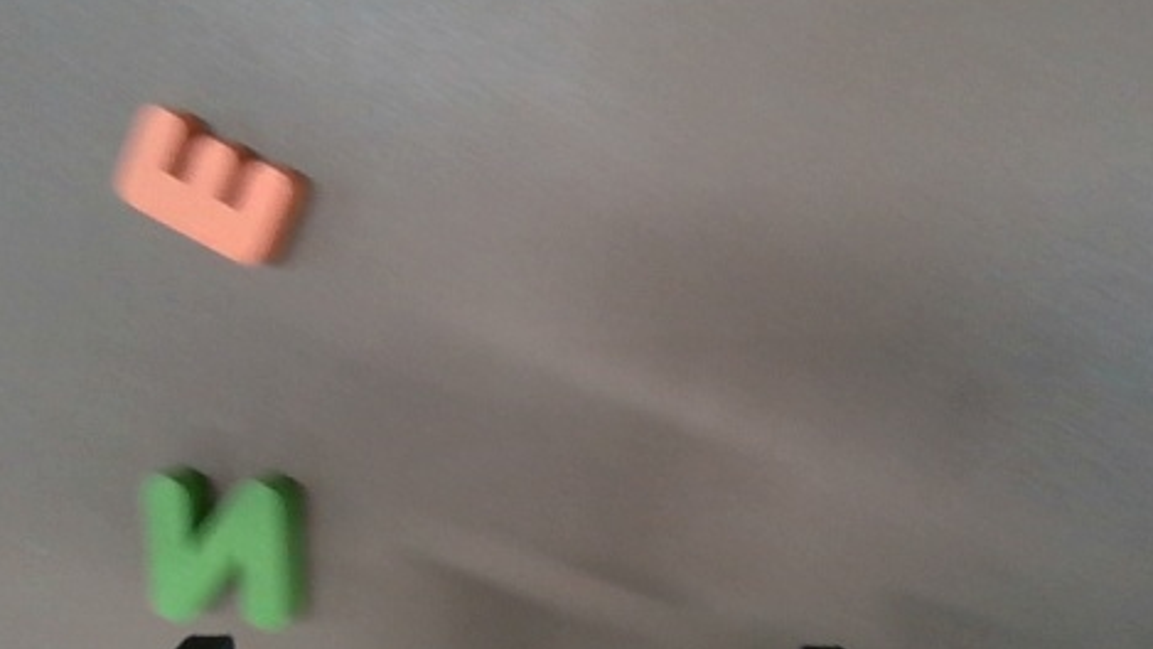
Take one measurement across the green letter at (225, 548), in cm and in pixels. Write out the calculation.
Physical size ≈ 3.2 cm
Edges: (149, 543), (303, 555)
Apparent size = √((303 − 149)² + (555 − 543)²) = 154 px
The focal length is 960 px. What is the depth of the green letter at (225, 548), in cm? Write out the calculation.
Depth = focal length × physical size / apparent size = 960 × 3.2 / 154 = 19.9 cm
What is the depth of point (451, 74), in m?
0.178
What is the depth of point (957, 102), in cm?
16.6
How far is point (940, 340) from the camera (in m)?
0.174
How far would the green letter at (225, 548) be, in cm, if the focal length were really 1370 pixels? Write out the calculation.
Depth = focal length × physical size / apparent size = 1370 × 3.2 / 154 = 28.5 cm
